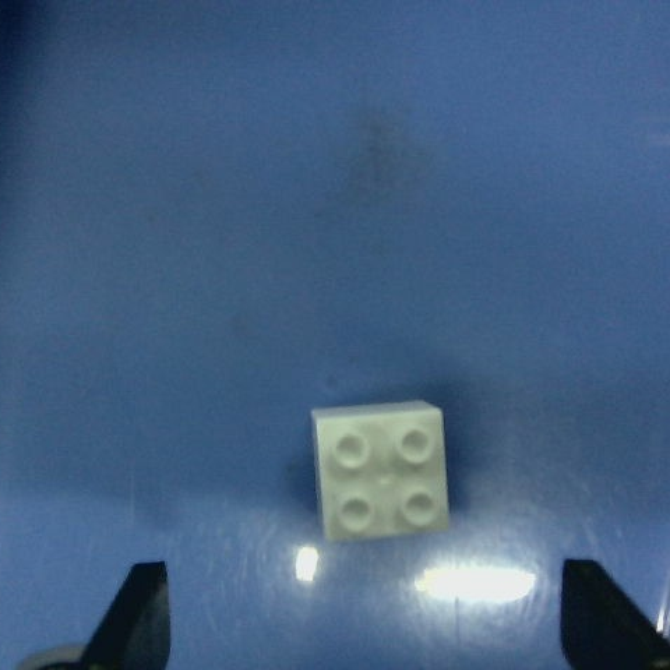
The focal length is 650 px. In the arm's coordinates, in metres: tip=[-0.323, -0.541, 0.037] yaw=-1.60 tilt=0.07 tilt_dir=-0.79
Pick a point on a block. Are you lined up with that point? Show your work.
Block: at (380, 452)
Going straight down, the gripper lands at: (357, 533)
Offset right in the picture ≈ 0.007 m
Offset up in the picture ≈ 0.022 m
Picture right, in the arm's axes = (cos(yaw), sin(yaw)) = (cos(-1.60), sin(-1.60)) = (-0.029, -1.000)
Picture up, in the arm's axes = (-sin(yaw), cos(yaw)) = (1.000, -0.029)
Move = offset right * picture right + offset up * picture up = 0.007 * (-0.029, -1.000) + 0.022 * (1.000, -0.029) = (0.022, -0.008) m
Target = tip + move = (-0.323, -0.541) + (0.022, -0.008) = (-0.301, -0.549) m
Distance to move = sqrt(0.022^2 + (-0.008)^2) = 0.023 m
Lined up (within 0.02 m)? 0.023 >= 0.02, so no
